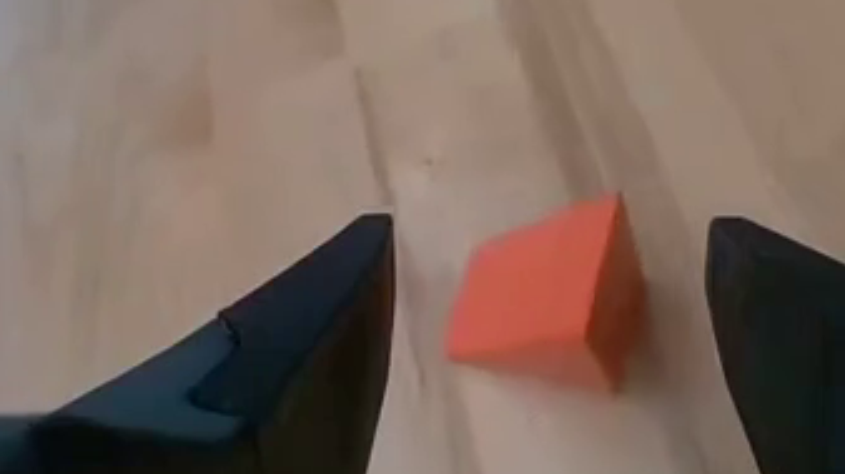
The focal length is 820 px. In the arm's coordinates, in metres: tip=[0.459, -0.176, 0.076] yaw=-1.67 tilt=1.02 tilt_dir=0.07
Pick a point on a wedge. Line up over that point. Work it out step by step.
Wedge: at (545, 289)
Going straight down, the gripper lands at: (627, 434)
Error right in the image ≈ -0.010 m
Error up in the image ≈ 0.018 m
Image right, in the arm's axes = (cos(yaw), sin(yaw)) = (cos(-1.67), sin(-1.67)) = (-0.099, -0.995)
Image up, in the arm's axes = (-sin(yaw), cos(yaw)) = (0.995, -0.099)
Move = error right · image right + error up · image up = -0.010 · (-0.099, -0.995) + 0.018 · (0.995, -0.099) = (0.019, 0.008) m
Goal = tip + move = (0.459, -0.176) + (0.019, 0.008) = (0.478, -0.168) m
Length of the move = √(0.019² + 0.008²) = 0.021 m
Lined up before moving (within 0.02 m)? 0.021 ≥ 0.02, so no
